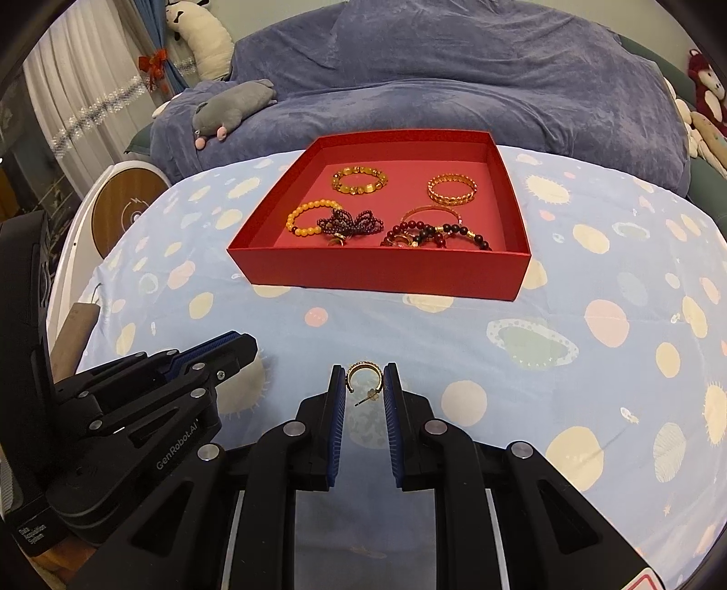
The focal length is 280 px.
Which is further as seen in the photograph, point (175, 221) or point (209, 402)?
point (175, 221)

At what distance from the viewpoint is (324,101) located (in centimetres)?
88.9

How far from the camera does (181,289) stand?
0.933 ft

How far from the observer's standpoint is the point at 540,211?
25.5 centimetres

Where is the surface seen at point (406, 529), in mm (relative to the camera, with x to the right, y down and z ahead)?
(24, 133, 118)

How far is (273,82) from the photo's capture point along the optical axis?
110.6cm

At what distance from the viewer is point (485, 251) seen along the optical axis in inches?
6.52

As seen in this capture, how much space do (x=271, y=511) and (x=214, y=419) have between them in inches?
2.75

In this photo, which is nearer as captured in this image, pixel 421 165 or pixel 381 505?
pixel 381 505

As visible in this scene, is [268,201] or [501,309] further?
[268,201]

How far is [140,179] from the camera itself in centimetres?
83.0

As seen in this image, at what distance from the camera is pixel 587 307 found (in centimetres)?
17.7

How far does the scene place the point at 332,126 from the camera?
30.64 inches

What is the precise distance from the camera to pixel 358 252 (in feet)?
0.634

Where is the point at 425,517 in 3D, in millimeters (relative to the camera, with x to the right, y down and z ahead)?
(35, 126, 121)

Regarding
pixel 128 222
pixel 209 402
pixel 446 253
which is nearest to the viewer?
pixel 209 402

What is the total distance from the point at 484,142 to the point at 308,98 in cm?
102.4

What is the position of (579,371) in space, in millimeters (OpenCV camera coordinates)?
(152, 52, 151)

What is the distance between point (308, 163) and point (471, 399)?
334 millimetres

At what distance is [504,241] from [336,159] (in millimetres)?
270

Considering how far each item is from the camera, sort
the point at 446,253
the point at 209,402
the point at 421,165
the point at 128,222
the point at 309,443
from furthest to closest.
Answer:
the point at 128,222
the point at 421,165
the point at 446,253
the point at 209,402
the point at 309,443

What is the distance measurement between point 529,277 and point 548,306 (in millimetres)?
31

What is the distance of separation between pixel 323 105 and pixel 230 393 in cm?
100.9
